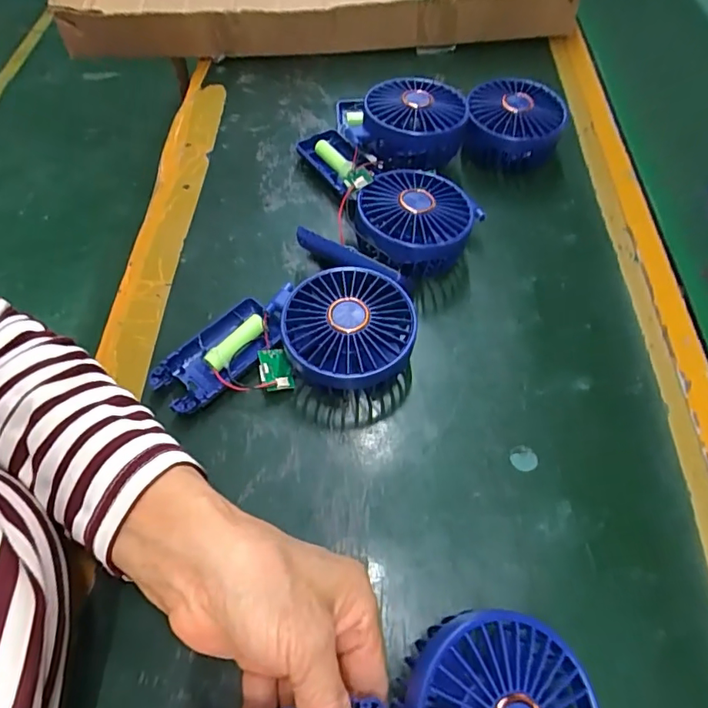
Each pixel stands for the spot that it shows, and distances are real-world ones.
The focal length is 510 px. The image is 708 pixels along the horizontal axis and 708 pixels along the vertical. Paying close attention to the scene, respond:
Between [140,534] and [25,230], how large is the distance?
1.568 meters

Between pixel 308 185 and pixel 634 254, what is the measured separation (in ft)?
0.919

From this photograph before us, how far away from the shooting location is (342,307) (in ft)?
1.073

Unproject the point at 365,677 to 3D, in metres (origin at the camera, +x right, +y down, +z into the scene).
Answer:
(0.005, 0.140, 0.221)

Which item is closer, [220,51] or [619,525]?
[619,525]

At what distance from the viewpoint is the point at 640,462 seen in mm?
318

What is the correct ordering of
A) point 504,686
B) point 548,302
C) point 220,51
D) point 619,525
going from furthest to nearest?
point 220,51
point 548,302
point 619,525
point 504,686

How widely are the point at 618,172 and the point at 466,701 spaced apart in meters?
0.451

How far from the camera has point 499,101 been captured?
45.1 centimetres

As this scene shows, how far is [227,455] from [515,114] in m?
0.370

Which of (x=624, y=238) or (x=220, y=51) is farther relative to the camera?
(x=220, y=51)

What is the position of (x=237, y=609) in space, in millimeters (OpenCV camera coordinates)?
(-43, 95, 190)

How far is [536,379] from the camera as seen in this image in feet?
1.159

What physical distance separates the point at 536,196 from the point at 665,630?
1.146 feet

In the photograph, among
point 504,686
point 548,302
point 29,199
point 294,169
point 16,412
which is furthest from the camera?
point 29,199

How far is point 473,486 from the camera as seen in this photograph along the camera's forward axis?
31.2 cm

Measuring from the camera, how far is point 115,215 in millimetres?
1464

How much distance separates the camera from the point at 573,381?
0.352 m

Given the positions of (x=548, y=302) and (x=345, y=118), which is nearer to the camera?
(x=548, y=302)

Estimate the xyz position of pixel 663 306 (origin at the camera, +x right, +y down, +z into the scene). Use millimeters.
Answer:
(235, -36, 387)

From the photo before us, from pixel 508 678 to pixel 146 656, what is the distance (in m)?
0.180

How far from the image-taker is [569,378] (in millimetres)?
354

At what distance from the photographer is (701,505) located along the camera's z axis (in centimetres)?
30.4
